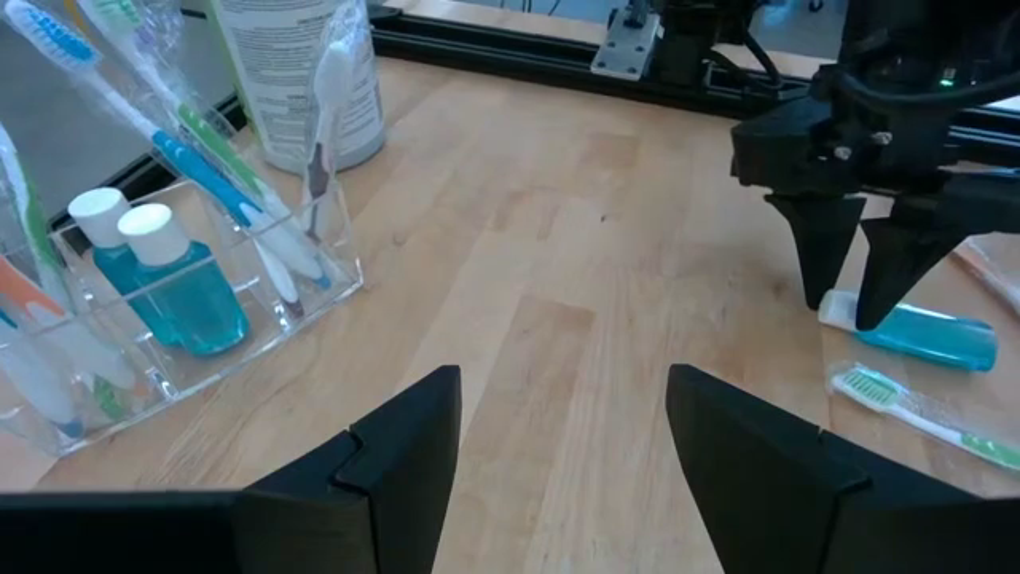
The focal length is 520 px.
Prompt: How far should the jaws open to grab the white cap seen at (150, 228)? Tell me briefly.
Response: Edge to edge, the white cap seen at (150, 228) spans 22 mm.

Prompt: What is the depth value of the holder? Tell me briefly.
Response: Along the camera's viewing axis, the holder is 234 mm out.

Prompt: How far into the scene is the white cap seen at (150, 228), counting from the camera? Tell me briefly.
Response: In this image, the depth of the white cap seen at (150, 228) is roughly 229 mm.

